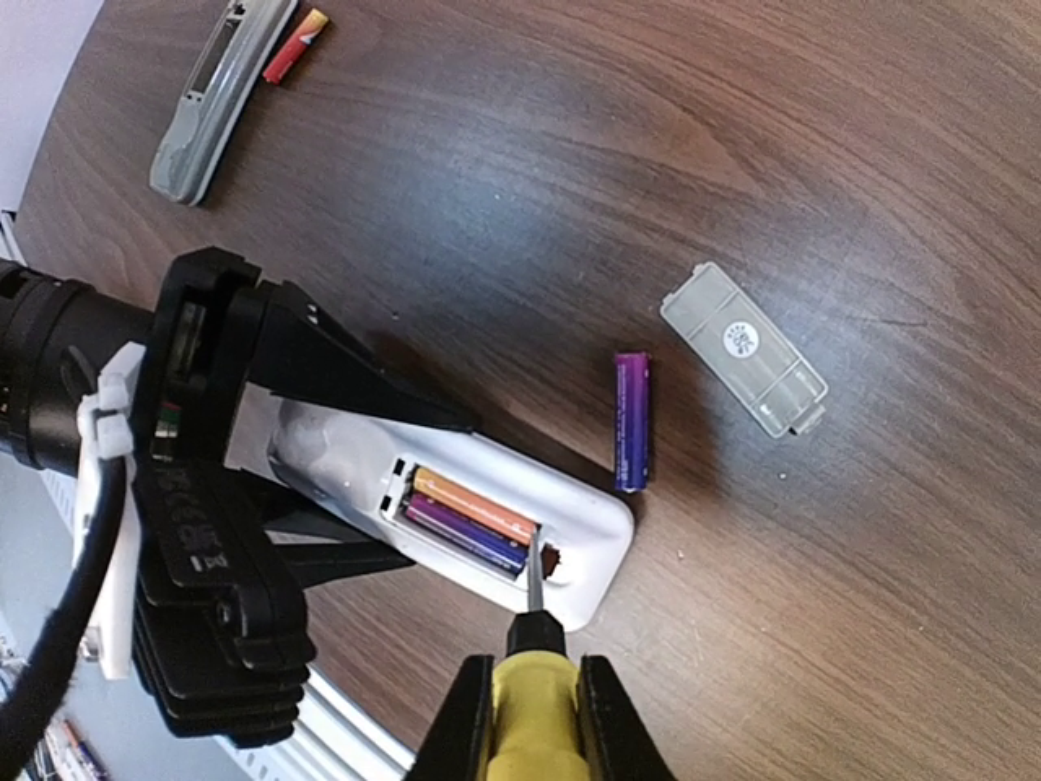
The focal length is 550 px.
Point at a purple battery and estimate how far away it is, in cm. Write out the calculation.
Location: (630, 365)
Edge pixels: (631, 353), (631, 492)
Apparent size = 492 − 353 = 139 px
Real size ≈ 4.3 cm
Distance = focal length × real size ÷ apparent size = 550 × 4.3 ÷ 139 = 17.0 cm
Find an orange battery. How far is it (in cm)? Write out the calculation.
Location: (457, 497)
Edge pixels: (415, 476), (531, 535)
Apparent size = √((531 − 415)² + (535 − 476)²) = 130 px
Real size ≈ 4.3 cm
Distance = focal length × real size ÷ apparent size = 550 × 4.3 ÷ 130 = 18.2 cm
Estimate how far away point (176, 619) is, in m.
0.069
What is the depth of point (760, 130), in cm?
16.0
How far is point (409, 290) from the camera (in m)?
0.206
